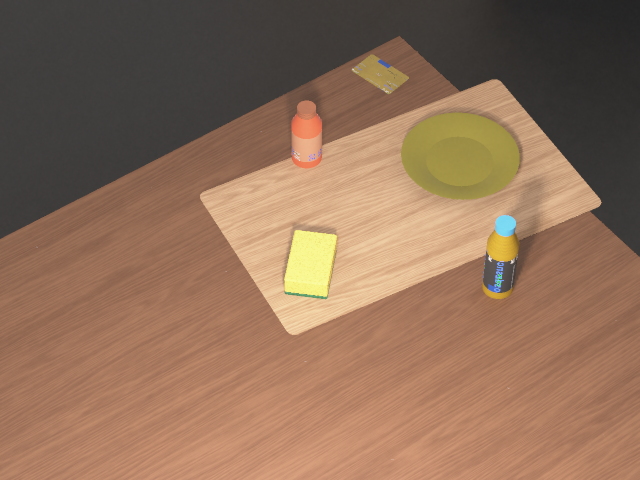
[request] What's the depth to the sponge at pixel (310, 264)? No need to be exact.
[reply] 9 feet
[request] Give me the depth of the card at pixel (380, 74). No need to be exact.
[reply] 10 feet
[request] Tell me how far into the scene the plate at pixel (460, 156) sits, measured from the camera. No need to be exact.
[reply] 10 feet
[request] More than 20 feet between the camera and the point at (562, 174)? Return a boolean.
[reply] false
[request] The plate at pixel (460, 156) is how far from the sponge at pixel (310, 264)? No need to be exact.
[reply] 1 foot
